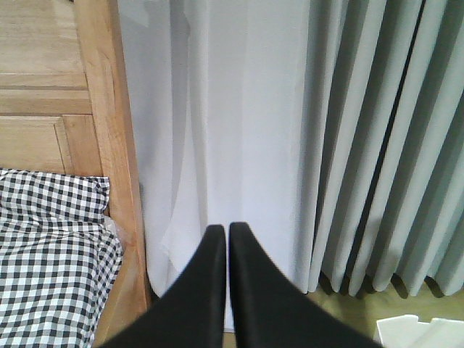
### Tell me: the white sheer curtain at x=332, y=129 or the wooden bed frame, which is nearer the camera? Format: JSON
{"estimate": "wooden bed frame"}

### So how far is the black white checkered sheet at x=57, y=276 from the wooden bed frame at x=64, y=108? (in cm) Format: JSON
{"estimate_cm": 33.2}

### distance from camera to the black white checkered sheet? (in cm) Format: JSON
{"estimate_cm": 63.3}

